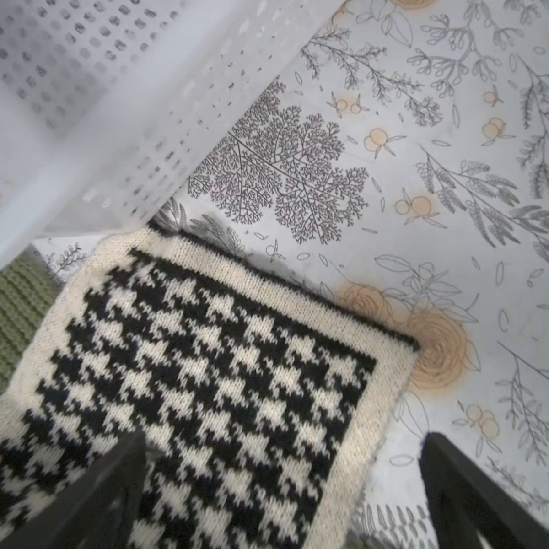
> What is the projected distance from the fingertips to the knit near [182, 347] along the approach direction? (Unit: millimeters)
82 millimeters
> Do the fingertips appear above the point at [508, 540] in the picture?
Yes
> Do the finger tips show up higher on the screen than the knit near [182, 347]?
No
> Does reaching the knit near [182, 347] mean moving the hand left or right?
Left
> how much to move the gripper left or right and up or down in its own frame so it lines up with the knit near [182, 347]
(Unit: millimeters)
Left: 61 millimeters; down: 30 millimeters
